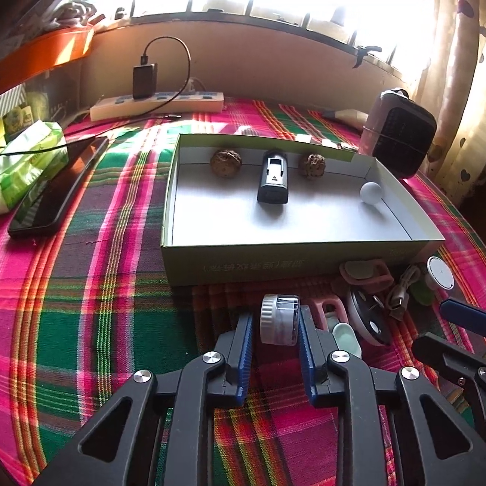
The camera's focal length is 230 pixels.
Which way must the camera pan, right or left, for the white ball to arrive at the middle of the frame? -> right
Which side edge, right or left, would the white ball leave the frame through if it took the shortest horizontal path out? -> right
